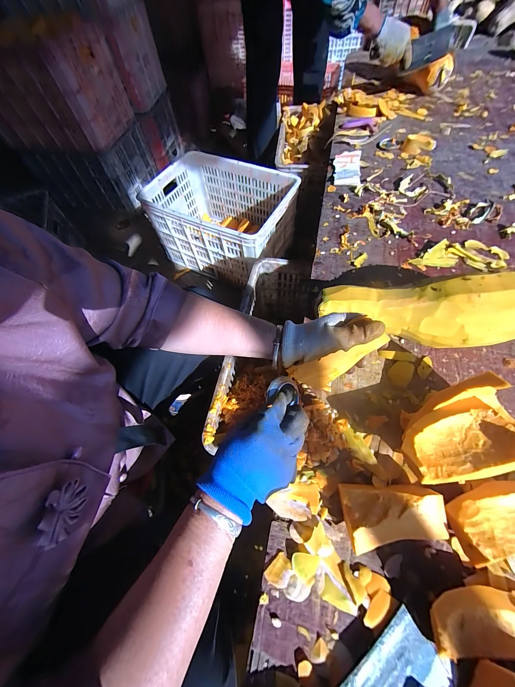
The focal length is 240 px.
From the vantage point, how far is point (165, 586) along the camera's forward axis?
20.6cm

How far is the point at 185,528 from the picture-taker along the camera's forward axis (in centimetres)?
23.1

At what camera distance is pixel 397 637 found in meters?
0.273

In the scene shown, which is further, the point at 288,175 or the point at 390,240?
the point at 288,175

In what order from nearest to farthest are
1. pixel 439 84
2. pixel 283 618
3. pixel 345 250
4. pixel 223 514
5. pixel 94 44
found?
pixel 223 514, pixel 283 618, pixel 345 250, pixel 94 44, pixel 439 84

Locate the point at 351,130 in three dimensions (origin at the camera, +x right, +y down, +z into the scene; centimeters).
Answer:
(34.1, -77.2, 86.2)

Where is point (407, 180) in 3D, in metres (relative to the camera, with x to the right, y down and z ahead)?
(0.431, -0.467, 0.681)

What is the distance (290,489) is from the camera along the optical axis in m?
0.347

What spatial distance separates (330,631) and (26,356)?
0.439 meters

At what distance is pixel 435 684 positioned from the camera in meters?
0.257

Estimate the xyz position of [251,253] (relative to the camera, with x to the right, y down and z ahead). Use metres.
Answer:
(-0.019, -0.299, 0.785)

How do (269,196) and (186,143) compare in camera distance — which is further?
(186,143)

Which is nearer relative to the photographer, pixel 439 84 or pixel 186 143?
pixel 439 84

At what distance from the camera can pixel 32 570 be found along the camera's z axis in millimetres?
181

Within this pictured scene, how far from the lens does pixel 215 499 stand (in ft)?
0.788

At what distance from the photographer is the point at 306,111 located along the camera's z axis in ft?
3.884

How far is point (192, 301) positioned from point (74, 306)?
0.129 metres

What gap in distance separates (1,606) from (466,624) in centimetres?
44.3

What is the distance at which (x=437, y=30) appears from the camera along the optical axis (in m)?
0.858

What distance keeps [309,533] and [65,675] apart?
10.44 inches

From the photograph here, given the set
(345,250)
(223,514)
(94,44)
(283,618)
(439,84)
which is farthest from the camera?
(439,84)

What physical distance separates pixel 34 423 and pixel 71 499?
0.068m

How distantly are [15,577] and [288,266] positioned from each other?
67.2 centimetres
